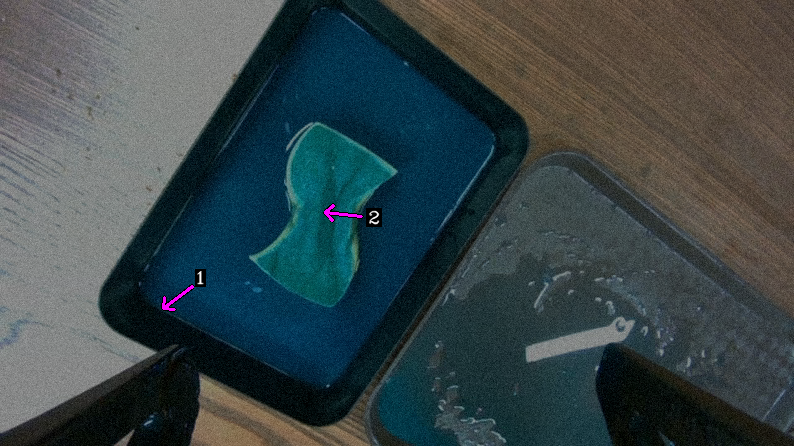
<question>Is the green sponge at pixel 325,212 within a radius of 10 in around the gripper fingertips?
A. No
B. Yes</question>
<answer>B</answer>
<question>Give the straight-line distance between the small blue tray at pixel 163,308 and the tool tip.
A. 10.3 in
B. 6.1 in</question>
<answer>A</answer>
